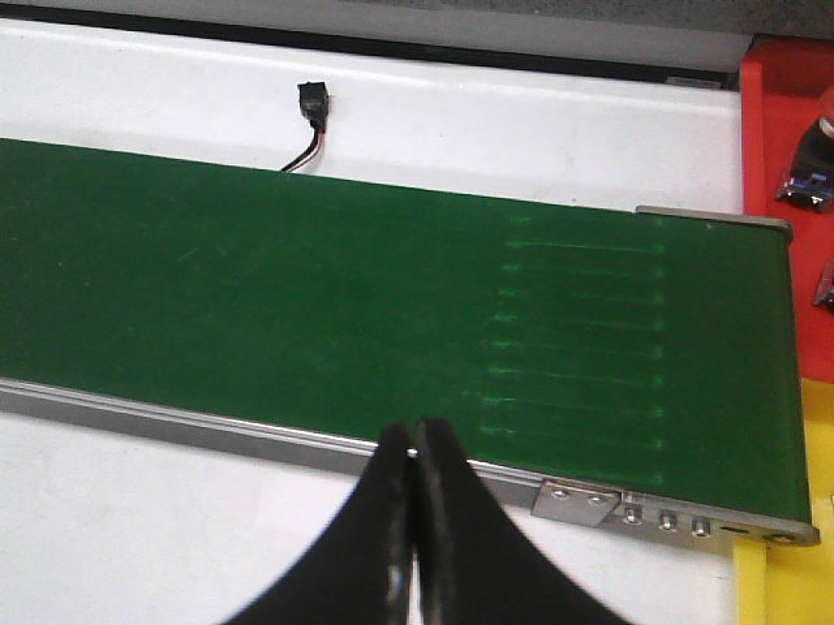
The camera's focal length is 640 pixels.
fingers to the green conveyor belt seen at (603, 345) how far
Give it in centimeters. Number only.
21.1
Does the yellow tray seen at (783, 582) appear on the left or right relative to the tool tip?
right
How far ahead along the tool axis is the yellow tray from the TCP (centimeters)? Number only.
15.0
